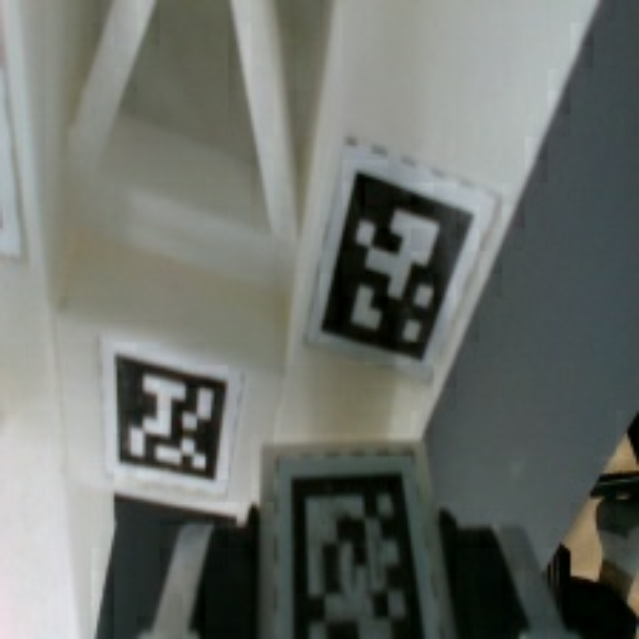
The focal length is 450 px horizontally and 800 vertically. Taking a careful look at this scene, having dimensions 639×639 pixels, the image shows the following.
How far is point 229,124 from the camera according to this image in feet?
0.30

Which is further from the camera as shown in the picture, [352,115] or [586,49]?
[586,49]

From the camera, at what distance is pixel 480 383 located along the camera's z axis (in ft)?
0.82

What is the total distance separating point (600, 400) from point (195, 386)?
257mm

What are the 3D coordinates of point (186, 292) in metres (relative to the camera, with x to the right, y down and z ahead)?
(-0.027, -0.002, 0.090)

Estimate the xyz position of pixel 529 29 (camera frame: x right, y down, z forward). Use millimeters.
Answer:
(29, -23, 64)

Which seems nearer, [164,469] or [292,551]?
[292,551]

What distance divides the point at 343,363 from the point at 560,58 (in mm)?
47

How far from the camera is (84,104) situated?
0.253ft

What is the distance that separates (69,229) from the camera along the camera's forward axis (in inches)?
3.37

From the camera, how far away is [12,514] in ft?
0.35

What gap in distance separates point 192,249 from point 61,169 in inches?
0.92

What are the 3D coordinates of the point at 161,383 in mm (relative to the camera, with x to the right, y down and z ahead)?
(-33, 8, 91)

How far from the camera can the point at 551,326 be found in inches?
9.22

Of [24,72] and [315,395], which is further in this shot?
[315,395]

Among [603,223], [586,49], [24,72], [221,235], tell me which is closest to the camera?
[24,72]

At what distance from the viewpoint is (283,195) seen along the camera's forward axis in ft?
0.27

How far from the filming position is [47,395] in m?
0.09

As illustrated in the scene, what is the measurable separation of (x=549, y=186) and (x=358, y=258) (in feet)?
0.49

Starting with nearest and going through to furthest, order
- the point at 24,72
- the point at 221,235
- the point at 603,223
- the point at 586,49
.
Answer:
the point at 24,72 < the point at 221,235 < the point at 586,49 < the point at 603,223

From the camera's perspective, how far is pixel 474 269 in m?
0.08

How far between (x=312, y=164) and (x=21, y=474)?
0.08 metres
